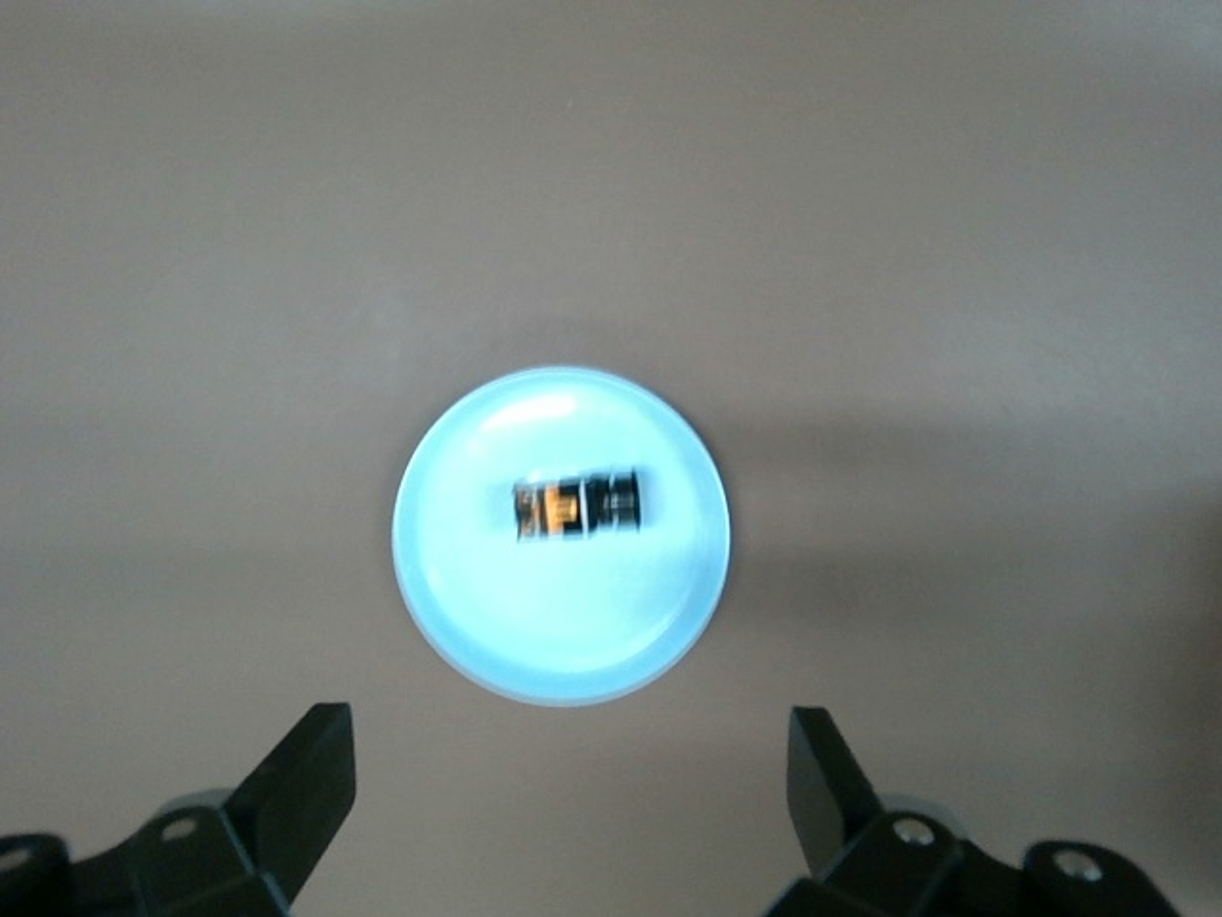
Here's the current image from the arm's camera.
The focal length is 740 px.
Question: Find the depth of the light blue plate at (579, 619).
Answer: 424 mm.

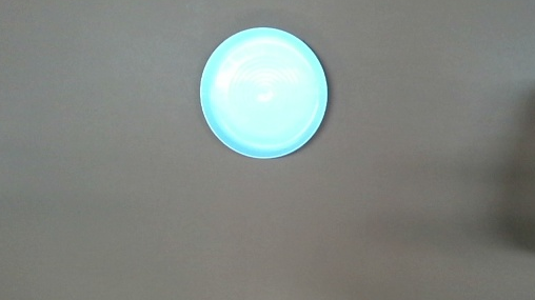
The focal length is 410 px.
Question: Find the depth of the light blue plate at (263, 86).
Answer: 596 mm.

